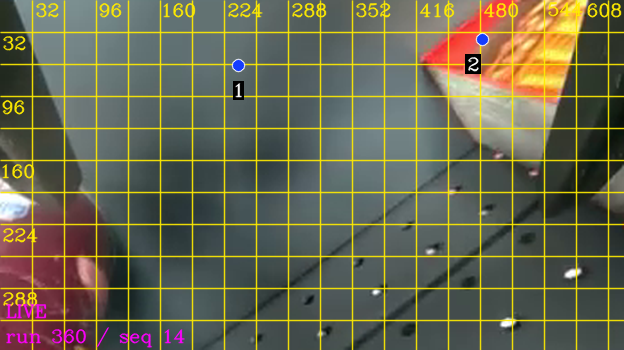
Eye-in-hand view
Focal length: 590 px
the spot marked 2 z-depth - 0.207 meters
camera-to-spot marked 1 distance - 0.214 meters
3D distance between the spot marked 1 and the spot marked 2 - 0.088 meters
